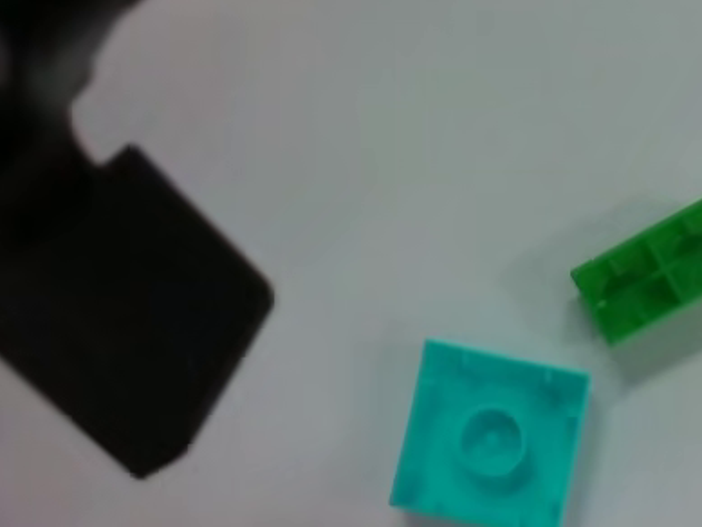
Set the gripper width for the teal square block at pixel column 495, row 423: how wide is it? Give it in centimeters. No need to be exact.
approximately 3 centimeters
So how far is the green block at pixel column 695, row 251 from the teal square block at pixel column 495, row 423? Give it in centimeters. No need to be exact.
approximately 5 centimeters
